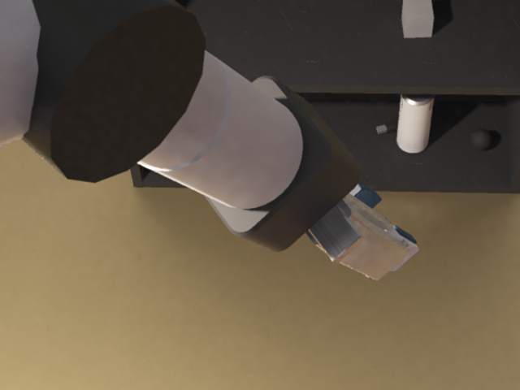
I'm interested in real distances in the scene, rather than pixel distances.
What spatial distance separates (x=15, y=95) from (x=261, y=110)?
137 mm

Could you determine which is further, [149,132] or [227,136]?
[227,136]

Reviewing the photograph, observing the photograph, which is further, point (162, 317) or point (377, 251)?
point (162, 317)

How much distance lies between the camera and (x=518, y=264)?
188.2 cm

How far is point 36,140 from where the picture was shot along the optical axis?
349mm

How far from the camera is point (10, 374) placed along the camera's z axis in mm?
1800

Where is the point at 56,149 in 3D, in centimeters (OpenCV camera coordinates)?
(-6.0, -1.4, 34.7)

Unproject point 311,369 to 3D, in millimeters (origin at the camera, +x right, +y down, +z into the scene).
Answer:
(79, 265, 1787)

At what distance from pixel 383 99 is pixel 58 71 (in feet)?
5.780

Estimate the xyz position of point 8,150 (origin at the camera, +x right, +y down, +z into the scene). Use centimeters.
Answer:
(-44.0, -7.8, 205.5)

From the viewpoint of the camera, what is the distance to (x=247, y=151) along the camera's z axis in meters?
0.445

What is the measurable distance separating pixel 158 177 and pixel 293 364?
16.30 inches

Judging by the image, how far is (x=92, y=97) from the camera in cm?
34.5

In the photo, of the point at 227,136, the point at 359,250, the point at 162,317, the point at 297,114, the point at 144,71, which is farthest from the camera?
the point at 162,317

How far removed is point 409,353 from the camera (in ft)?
5.896

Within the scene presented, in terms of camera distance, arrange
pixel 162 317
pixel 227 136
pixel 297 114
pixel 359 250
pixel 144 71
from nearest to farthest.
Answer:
pixel 144 71 < pixel 227 136 < pixel 297 114 < pixel 359 250 < pixel 162 317

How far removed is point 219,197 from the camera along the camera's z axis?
1.544ft

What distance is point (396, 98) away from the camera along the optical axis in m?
2.065

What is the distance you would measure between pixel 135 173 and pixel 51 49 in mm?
1637

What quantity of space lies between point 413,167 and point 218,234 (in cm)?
34.8

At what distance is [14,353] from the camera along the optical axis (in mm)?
1822

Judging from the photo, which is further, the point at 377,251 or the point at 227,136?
the point at 377,251

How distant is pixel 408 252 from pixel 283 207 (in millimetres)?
110
